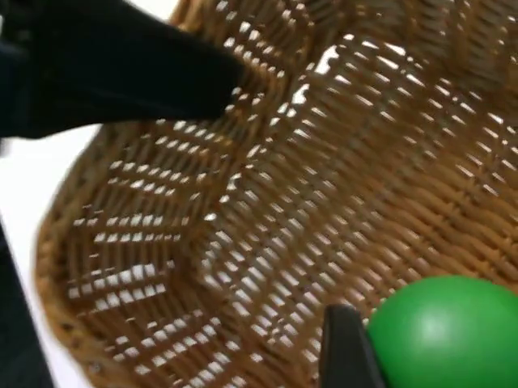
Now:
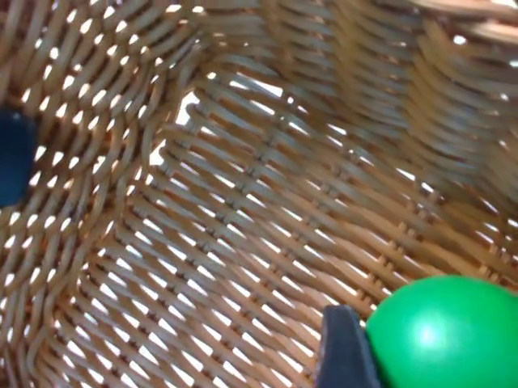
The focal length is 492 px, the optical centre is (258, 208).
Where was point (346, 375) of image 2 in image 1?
on the gripper
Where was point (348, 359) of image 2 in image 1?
on the gripper
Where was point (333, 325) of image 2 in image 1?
on the gripper
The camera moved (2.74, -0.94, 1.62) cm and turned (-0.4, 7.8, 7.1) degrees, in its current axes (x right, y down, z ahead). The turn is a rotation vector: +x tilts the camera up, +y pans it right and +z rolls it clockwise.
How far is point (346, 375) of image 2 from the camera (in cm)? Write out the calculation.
Same point in image 1: it moves with the camera, so can't triangulate
Depth ≈ 8.7 cm
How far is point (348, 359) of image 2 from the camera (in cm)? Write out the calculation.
Same point in image 1: it moves with the camera, so can't triangulate
Depth ≈ 9.2 cm
